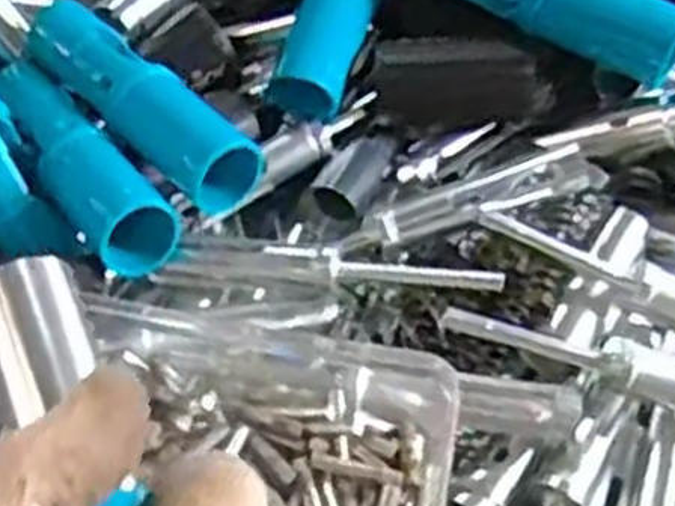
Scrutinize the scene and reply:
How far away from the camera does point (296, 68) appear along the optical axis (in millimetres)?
457

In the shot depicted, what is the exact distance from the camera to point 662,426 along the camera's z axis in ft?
1.305

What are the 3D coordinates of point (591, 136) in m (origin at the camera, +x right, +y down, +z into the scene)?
(0.098, -0.045, 0.466)

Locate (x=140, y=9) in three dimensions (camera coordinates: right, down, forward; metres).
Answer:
(-0.082, -0.101, 0.468)

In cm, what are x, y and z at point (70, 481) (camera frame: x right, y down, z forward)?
(-4.8, 4.1, 20.0)

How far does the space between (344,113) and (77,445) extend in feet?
0.944

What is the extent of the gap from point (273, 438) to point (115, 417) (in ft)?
0.476

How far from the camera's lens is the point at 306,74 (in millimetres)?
457

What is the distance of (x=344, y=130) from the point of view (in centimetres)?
46.9

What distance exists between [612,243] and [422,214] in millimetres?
76

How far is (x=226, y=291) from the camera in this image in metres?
0.425

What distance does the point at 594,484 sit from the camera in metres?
0.385

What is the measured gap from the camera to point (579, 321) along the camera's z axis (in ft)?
1.353

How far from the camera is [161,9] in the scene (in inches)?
18.60

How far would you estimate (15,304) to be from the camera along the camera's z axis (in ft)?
0.799
